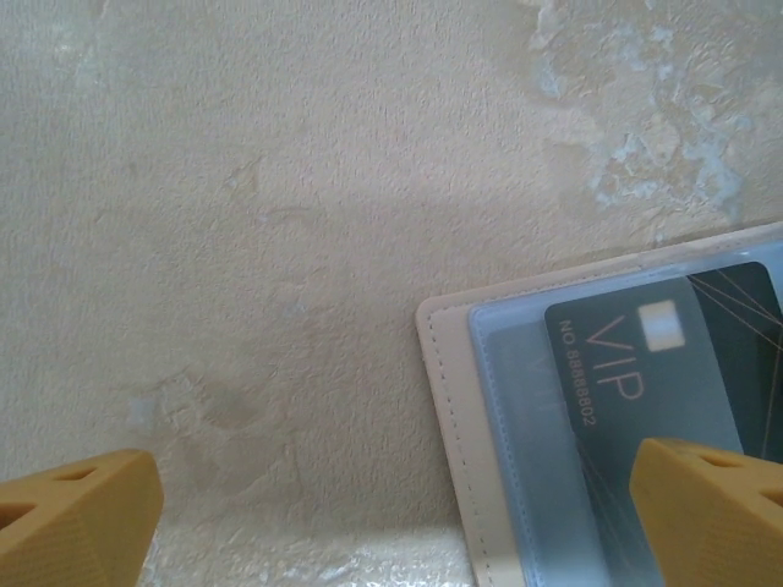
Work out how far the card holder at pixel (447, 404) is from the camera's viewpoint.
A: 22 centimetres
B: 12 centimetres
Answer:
B: 12 centimetres
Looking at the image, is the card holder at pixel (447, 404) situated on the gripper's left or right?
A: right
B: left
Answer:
A: right
